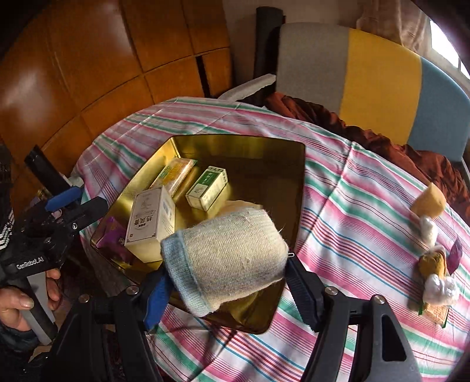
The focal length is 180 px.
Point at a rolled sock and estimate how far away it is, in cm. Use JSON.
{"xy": [226, 256], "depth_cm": 9.0}
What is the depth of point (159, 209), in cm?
22.3
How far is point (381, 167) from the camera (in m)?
0.279
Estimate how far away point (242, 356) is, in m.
0.150
